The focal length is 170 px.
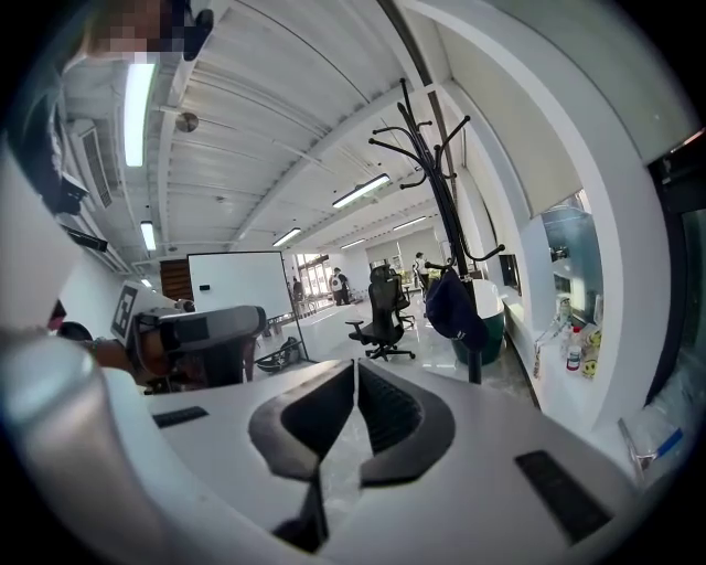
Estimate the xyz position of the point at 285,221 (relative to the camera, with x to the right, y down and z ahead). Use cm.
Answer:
(-168.7, -140.8, 375.9)

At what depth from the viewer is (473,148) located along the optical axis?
1494 millimetres

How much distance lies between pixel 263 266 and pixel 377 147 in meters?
2.408

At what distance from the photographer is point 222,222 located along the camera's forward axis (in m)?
2.915

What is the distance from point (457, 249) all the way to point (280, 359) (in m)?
2.789

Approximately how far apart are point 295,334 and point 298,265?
2061 mm

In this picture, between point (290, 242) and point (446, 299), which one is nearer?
point (446, 299)

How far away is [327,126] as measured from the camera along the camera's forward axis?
5.198 feet

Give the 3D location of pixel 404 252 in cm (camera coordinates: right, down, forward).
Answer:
(134.5, -73.2, 437.6)

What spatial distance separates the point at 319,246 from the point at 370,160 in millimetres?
2509

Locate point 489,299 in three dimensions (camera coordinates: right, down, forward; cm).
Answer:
(148.4, 22.6, 153.9)

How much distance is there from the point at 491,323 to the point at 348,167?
291.1cm

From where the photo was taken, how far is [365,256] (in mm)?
4323

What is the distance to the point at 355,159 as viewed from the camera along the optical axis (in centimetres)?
231.0

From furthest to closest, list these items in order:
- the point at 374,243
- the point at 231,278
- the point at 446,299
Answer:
the point at 374,243, the point at 231,278, the point at 446,299

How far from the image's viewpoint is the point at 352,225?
446.8cm

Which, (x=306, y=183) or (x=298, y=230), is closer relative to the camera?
(x=306, y=183)

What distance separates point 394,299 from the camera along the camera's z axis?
1.761 m

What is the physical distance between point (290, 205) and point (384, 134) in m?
2.239

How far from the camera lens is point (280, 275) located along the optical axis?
2.252 metres

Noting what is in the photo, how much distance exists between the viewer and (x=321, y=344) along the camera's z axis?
2627 millimetres

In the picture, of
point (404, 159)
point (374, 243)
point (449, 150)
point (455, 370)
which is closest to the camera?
point (455, 370)

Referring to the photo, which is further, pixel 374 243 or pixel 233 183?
pixel 374 243
